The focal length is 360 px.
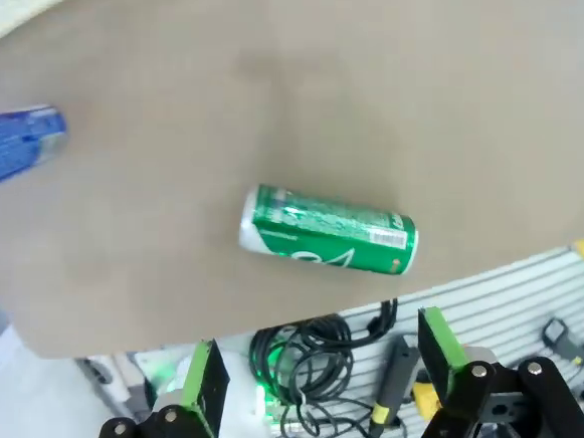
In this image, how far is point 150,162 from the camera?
29.7 cm

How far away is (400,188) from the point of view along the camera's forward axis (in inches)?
12.26

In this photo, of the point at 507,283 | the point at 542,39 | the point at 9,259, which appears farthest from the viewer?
the point at 507,283

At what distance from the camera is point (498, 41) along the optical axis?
269mm

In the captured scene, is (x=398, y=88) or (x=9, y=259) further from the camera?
(x=9, y=259)

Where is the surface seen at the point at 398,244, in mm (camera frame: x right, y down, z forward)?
(81, 19, 267)

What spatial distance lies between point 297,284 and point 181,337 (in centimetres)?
13.7

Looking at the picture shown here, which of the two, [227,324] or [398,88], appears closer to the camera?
[398,88]

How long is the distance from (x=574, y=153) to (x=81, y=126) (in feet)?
1.617

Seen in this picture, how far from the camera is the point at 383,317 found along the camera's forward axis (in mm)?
495

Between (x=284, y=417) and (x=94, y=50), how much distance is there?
52.5 centimetres

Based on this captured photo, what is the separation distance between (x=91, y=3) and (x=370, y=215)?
306 mm

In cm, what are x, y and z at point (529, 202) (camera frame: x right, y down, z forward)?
(24.5, -2.0, 32.0)

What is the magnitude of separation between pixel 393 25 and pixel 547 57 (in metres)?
0.167

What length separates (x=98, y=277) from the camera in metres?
0.331

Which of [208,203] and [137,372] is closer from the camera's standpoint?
[208,203]

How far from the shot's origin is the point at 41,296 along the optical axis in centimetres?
33.8

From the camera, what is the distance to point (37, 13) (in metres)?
0.233

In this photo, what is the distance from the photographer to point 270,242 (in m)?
0.264

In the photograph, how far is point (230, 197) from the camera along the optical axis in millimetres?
309

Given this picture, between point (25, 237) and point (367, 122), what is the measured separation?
36.1 cm

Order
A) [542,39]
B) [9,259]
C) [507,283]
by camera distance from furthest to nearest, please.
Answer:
[507,283] → [9,259] → [542,39]

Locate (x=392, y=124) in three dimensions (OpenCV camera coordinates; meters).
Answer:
(0.085, -0.081, 0.293)
